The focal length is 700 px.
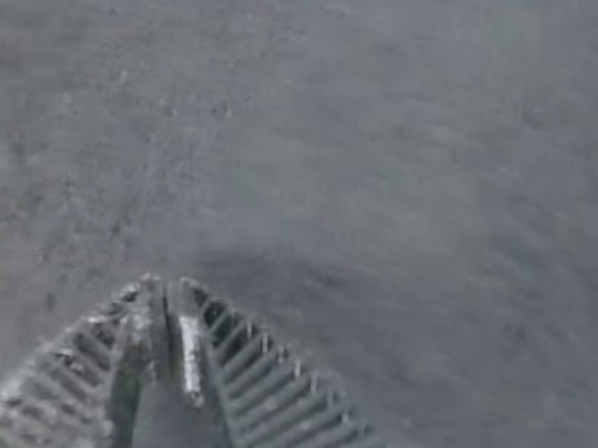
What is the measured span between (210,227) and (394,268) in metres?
0.04

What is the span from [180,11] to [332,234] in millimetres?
51

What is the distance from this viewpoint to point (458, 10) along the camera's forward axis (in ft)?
0.46

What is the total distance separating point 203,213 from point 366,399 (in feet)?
0.15

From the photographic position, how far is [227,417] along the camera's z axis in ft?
0.31

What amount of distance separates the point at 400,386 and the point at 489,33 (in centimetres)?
7.0

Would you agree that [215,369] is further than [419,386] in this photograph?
No

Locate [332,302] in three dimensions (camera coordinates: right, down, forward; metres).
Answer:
(0.006, 0.015, 0.136)

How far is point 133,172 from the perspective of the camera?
0.425ft

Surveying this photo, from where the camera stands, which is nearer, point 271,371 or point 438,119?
point 271,371

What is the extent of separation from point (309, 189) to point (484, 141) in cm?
3.5

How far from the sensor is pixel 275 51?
0.13 m

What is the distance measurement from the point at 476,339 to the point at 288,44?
6.7cm

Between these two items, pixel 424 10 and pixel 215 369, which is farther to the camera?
pixel 424 10

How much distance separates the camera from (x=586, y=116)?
14.4 centimetres

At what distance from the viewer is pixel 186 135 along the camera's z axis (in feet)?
0.43

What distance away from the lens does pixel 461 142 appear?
0.14m

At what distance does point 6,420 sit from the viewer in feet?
0.29

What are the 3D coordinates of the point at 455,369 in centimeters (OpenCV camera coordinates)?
(3.0, 2.8, 14.0)

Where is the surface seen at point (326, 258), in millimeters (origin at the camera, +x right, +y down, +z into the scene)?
(5, 7, 136)

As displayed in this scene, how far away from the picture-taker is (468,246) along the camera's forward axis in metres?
0.14
